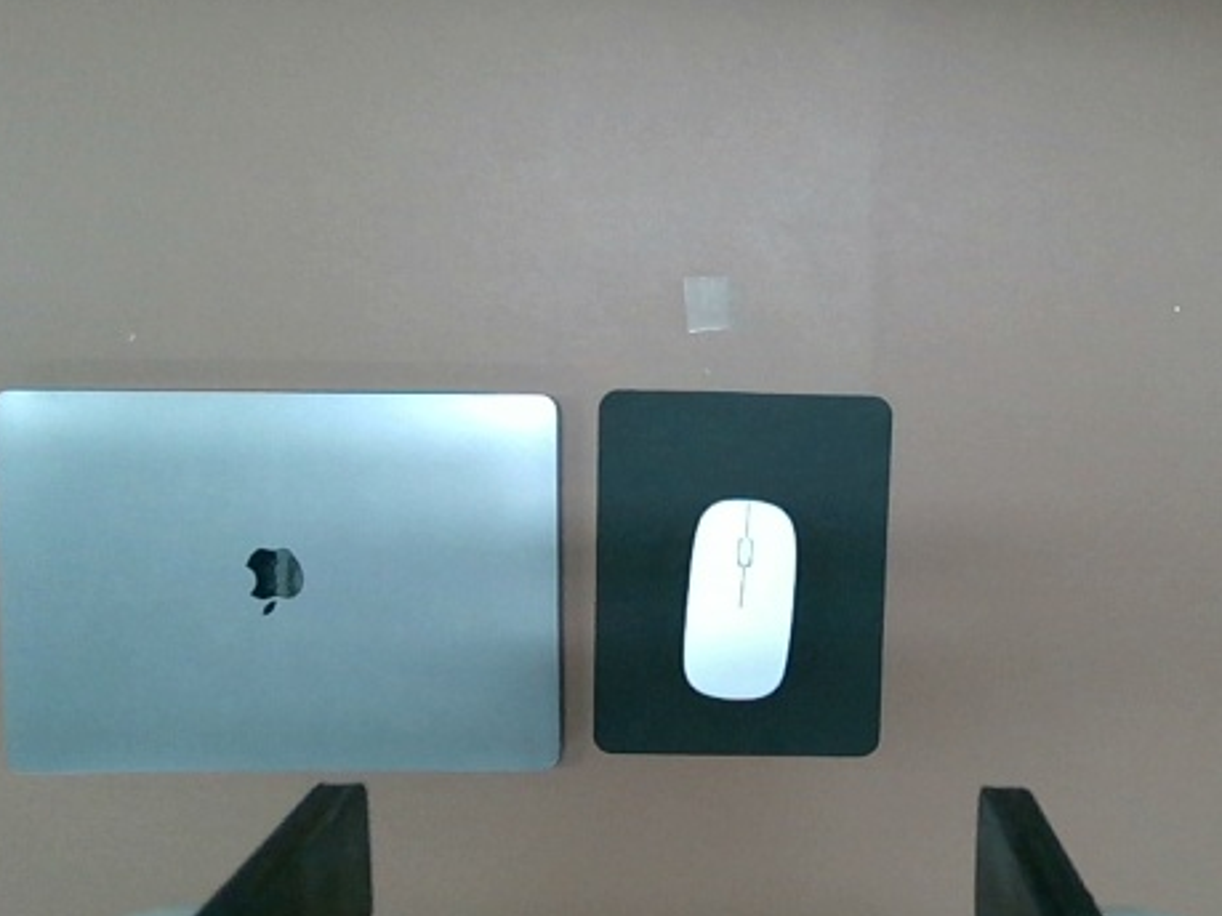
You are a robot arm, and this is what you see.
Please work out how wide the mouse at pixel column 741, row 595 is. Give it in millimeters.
approximately 60mm
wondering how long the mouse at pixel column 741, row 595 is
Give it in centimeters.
approximately 11.5cm
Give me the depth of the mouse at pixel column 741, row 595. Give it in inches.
approximately 22.8in
